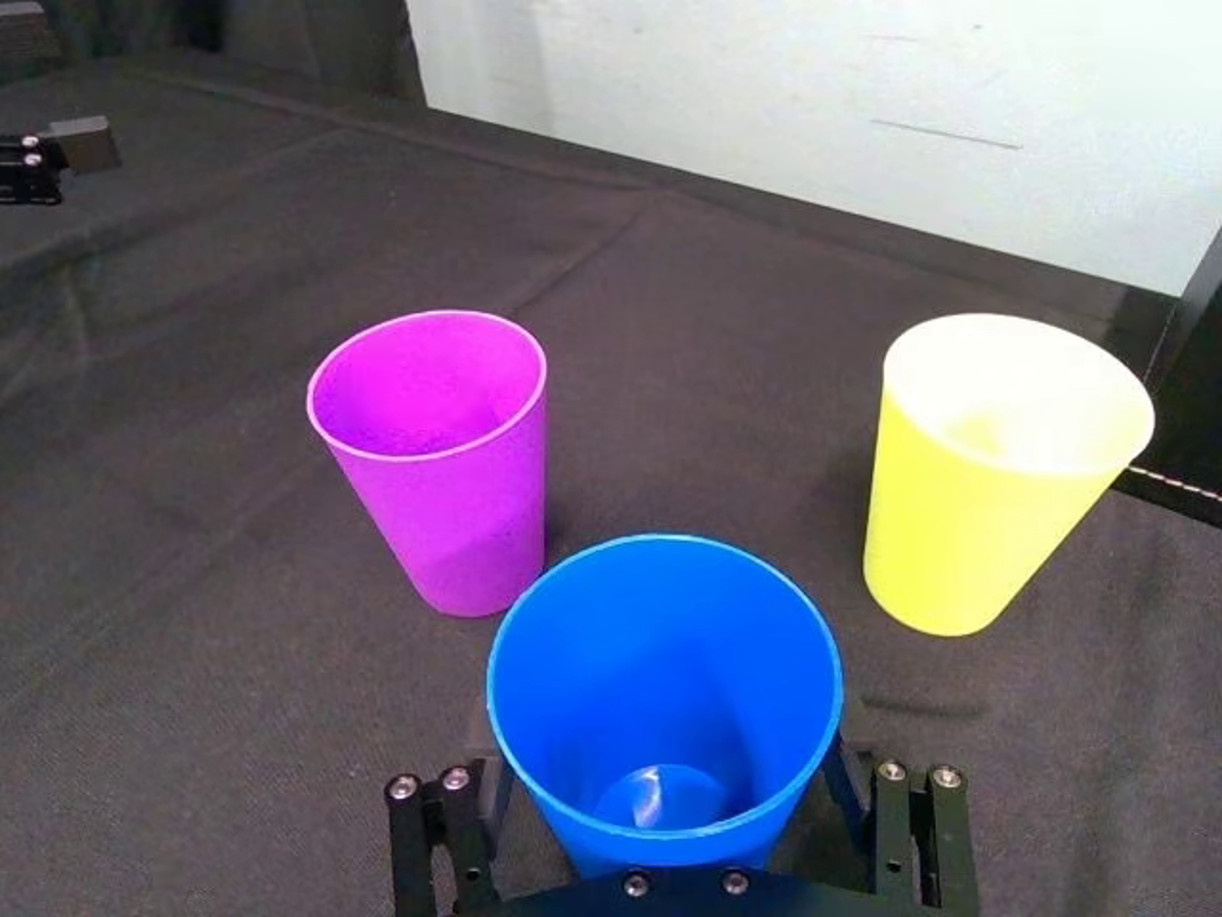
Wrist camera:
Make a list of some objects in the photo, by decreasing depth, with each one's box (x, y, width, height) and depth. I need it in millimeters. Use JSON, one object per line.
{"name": "purple plastic cup", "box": [307, 311, 239, 306], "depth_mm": 242}
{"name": "yellow plastic cup", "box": [863, 313, 290, 323], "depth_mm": 227}

